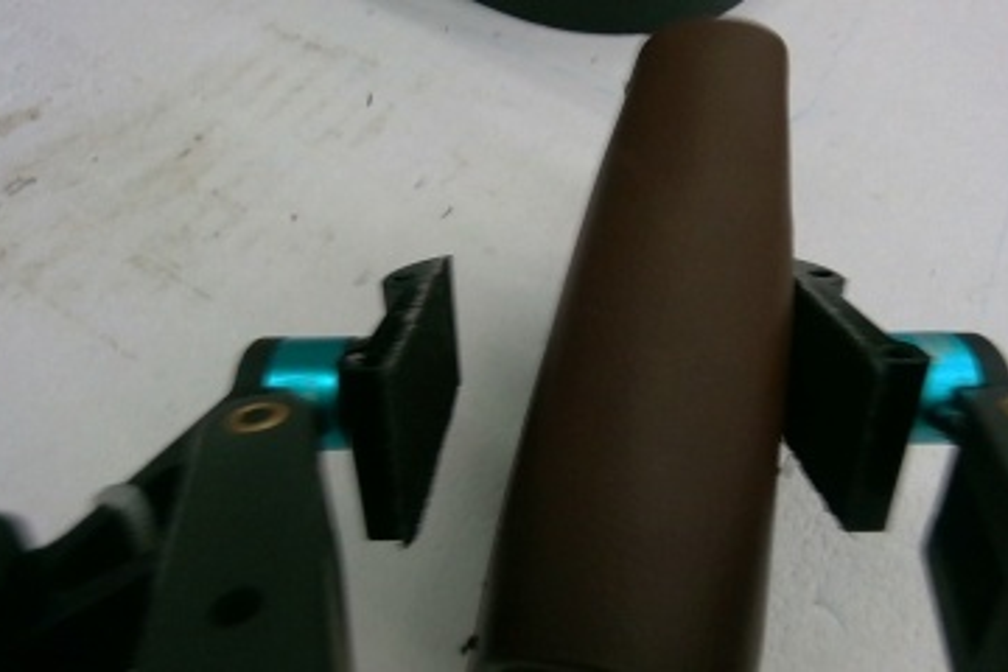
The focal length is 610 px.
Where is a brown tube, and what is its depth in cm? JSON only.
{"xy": [628, 564], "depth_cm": 6.7}
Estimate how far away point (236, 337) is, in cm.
15.6
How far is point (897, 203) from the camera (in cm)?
19.1
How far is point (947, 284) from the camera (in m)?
0.175
